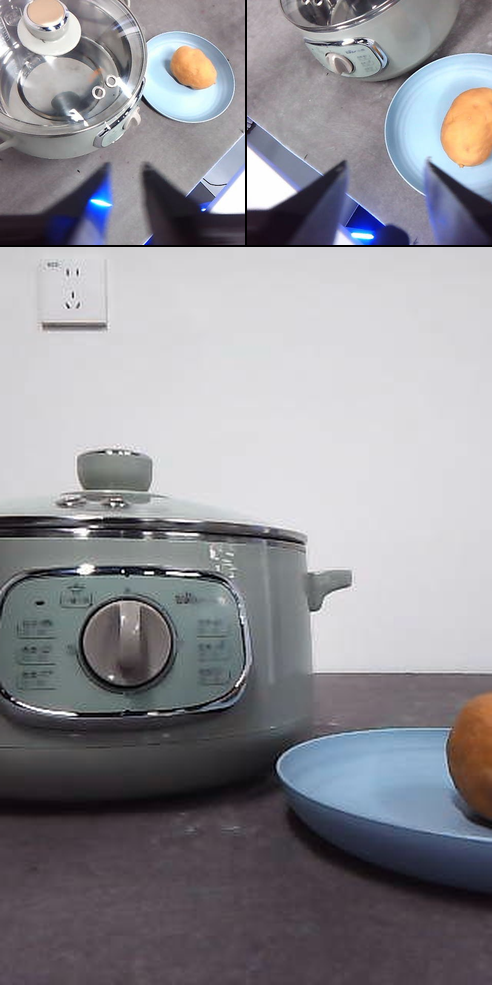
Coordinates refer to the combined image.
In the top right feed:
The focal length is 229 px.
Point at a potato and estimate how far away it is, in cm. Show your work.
Location: (470, 126)
Edges: (456, 163), (486, 87)
Size in the image = √((486 - 456)² + (163 - 87)²) = 82 px
Actual size ≈ 9.3 cm
Depth = focal length · actual size / size in the image = 229 · 9.3 / 82 = 26.0 cm
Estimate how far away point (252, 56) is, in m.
0.547
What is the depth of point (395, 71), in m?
0.333
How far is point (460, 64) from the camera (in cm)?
32.6
